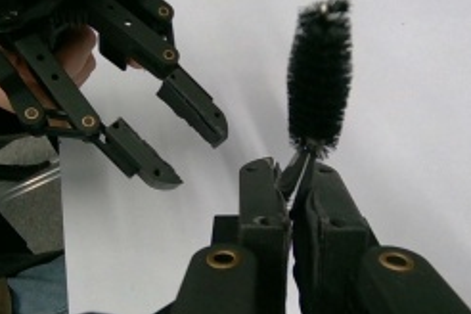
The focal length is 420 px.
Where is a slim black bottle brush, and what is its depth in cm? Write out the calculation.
Position in the image: (320, 67)
Edges: (287, 95), (345, 100)
Apparent size = sqrt((345 - 287)^2 + (100 - 95)^2) = 58 px
Real size: about 1.2 cm
Depth = focal length * real size / apparent size = 420 * 1.2 / 58 = 8.7 cm
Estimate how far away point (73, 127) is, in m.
0.18
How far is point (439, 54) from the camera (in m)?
0.29
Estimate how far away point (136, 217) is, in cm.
29.1
